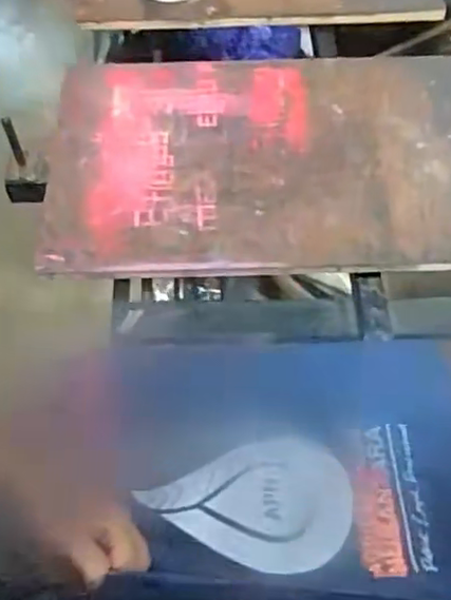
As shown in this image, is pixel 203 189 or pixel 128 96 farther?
pixel 128 96

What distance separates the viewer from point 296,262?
2.589ft

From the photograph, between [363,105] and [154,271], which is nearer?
[154,271]

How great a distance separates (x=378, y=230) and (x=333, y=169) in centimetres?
12.1

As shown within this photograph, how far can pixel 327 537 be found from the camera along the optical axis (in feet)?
1.89

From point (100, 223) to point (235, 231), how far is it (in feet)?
0.55

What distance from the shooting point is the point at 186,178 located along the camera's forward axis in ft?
2.88

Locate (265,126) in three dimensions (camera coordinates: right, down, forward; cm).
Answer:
(5.7, -24.7, 94.3)

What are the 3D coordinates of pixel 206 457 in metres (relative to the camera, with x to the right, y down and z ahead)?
(-0.019, 0.156, 0.630)

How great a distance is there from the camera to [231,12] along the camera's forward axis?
116.4 cm

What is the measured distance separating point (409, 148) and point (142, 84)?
39.5cm

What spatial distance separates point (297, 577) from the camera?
557 mm

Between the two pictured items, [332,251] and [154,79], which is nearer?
[332,251]

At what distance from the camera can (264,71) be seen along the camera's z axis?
3.326 ft

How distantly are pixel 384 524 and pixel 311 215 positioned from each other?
1.309ft

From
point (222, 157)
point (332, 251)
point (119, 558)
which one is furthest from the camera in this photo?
point (222, 157)

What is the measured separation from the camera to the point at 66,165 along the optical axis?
0.90 m

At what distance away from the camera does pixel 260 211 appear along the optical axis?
83.9cm

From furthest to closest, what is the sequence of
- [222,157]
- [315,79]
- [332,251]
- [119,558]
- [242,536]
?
[315,79] > [222,157] > [332,251] > [242,536] > [119,558]

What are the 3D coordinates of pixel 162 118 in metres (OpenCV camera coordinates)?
(-0.092, -0.262, 0.957)

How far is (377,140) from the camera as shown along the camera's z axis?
2.998ft

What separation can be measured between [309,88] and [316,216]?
0.26 meters

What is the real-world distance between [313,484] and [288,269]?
281mm
